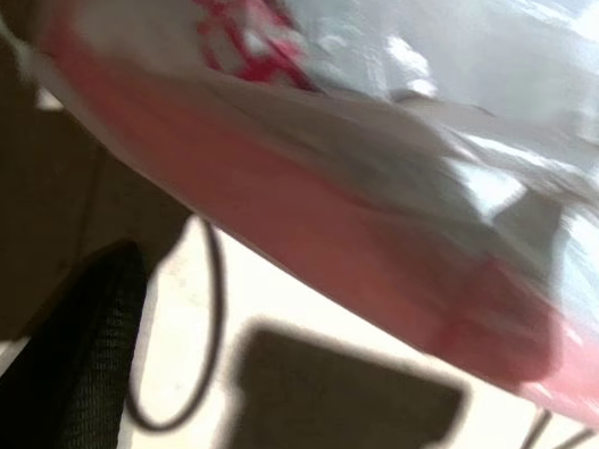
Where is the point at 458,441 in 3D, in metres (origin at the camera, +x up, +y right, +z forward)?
(-0.143, 0.103, 0.473)

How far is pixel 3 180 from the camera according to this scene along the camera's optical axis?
1.383 feet

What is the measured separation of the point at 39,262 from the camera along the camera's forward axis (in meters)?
0.428

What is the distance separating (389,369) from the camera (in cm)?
46.0

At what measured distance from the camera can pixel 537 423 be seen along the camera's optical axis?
0.478 metres

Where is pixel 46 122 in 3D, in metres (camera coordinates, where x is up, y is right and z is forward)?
(0.056, -0.142, 0.422)

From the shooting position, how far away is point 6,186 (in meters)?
0.422

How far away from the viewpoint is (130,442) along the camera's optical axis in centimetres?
44.8

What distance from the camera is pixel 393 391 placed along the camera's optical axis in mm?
463

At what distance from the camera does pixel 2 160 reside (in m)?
0.421

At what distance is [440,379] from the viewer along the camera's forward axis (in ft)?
1.530
